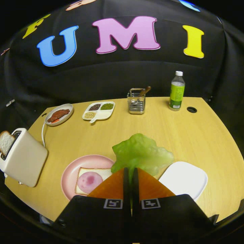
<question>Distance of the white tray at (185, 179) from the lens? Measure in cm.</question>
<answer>25.1</answer>
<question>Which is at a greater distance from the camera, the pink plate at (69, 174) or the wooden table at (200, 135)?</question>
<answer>wooden table</answer>
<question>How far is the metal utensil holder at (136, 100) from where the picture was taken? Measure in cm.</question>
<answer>47.6</answer>
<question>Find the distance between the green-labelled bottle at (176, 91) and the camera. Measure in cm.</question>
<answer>43.7</answer>
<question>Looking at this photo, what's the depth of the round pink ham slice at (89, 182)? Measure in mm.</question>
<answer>238</answer>
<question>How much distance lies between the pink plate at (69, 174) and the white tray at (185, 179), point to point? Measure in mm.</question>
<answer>339</answer>
